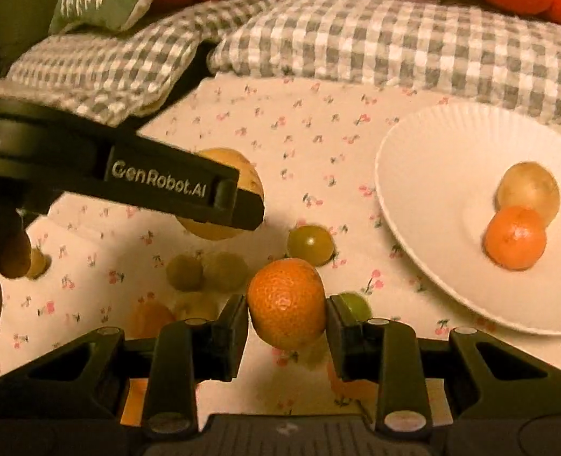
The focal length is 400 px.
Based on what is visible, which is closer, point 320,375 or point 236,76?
point 320,375

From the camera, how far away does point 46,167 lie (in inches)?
3.22

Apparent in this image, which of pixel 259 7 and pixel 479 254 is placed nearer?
pixel 479 254

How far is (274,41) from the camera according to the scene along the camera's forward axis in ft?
1.481

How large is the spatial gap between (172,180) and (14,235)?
0.066m

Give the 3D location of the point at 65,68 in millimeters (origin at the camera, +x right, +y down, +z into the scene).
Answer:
(-362, -264, 563)

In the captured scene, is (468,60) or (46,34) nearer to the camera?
(468,60)

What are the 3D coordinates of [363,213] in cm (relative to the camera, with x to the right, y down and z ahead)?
(6.3, -1.1, 30.0)

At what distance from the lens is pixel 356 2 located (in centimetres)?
46.5

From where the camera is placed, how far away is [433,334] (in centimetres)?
22.2

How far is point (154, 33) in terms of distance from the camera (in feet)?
1.582

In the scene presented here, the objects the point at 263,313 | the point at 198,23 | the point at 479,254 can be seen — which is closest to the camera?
the point at 263,313

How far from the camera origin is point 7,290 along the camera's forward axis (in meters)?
0.295

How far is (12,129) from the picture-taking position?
7.6 cm

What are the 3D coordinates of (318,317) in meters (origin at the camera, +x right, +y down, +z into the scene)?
(0.013, 0.030, 0.132)

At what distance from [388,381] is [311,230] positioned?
0.648 feet

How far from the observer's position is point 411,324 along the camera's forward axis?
0.229m

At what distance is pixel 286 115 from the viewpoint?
40.9cm

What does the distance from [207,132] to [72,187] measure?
0.342m

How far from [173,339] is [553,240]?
0.274m

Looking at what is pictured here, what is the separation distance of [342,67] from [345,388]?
358 mm

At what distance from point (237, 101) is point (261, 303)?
36.0 cm

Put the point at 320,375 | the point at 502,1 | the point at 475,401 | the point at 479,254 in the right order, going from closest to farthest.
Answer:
1. the point at 475,401
2. the point at 320,375
3. the point at 479,254
4. the point at 502,1
